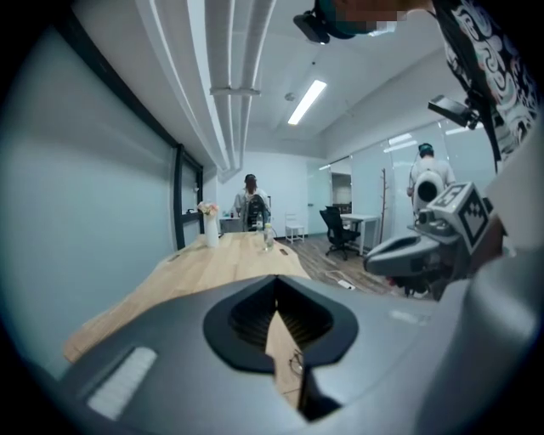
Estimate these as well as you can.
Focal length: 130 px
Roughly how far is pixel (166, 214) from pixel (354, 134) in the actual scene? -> ~13.8 feet
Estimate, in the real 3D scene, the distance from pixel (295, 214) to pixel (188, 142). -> I'd say 10.6 feet.
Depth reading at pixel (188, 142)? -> Maybe 4.0 feet.
